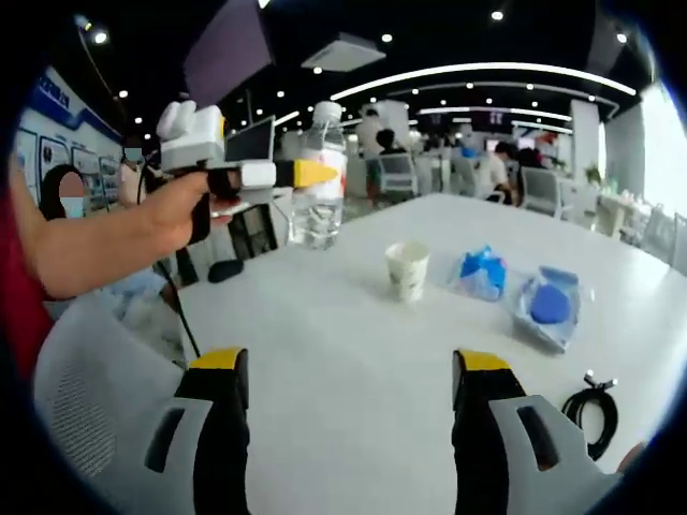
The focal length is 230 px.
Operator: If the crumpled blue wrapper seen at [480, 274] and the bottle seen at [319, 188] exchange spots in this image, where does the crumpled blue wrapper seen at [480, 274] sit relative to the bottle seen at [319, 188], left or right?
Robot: Left.
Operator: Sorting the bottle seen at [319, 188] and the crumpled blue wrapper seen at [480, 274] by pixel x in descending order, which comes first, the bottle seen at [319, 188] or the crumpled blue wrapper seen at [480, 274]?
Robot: The crumpled blue wrapper.
